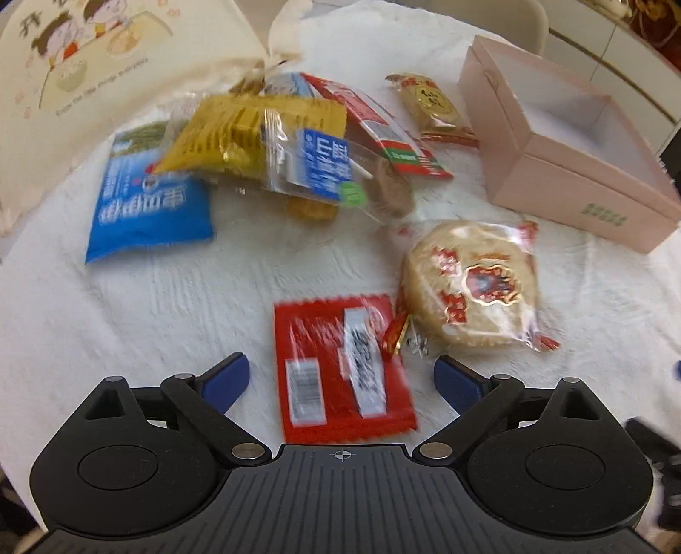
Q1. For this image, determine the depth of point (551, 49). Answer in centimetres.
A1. About 73 cm.

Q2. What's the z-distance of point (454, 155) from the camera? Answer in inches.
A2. Roughly 9 in.

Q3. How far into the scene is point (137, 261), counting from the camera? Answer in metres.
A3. About 0.17 m from the camera.

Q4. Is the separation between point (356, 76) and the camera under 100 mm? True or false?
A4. False

